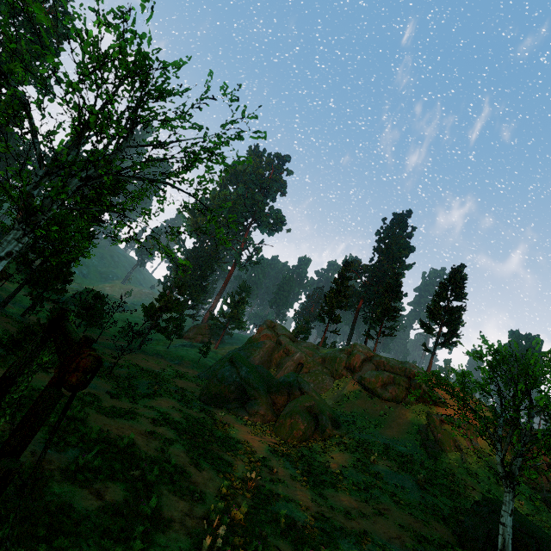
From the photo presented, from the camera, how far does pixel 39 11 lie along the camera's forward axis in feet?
22.6

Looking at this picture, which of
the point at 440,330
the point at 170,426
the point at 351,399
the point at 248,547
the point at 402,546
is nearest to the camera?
the point at 248,547

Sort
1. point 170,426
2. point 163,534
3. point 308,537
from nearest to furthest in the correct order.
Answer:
point 163,534 → point 308,537 → point 170,426

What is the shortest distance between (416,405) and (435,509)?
13232 mm

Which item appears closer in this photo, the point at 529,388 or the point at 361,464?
the point at 529,388

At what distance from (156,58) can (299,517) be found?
17.9 meters

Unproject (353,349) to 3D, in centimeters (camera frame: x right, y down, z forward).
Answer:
(996, 952, 3522)

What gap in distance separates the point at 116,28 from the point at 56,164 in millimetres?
4992

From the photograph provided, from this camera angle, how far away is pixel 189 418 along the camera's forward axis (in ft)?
59.6

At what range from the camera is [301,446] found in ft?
67.8

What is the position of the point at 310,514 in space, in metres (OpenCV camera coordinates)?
(1.47, 10.04, 11.58)

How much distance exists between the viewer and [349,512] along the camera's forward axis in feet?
42.6

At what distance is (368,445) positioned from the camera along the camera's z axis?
2162 centimetres

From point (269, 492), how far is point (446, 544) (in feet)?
27.2

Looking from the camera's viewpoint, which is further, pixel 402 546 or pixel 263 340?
pixel 263 340

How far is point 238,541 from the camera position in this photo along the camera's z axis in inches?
309

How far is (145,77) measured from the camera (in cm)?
1220

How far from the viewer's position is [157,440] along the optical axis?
41.2 feet

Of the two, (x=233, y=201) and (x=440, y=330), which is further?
(x=233, y=201)

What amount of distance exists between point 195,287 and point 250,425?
47.1 meters

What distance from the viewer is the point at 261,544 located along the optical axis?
829cm

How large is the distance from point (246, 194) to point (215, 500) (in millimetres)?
73880

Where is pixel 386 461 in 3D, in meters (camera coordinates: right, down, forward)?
(7.77, 13.10, 19.36)
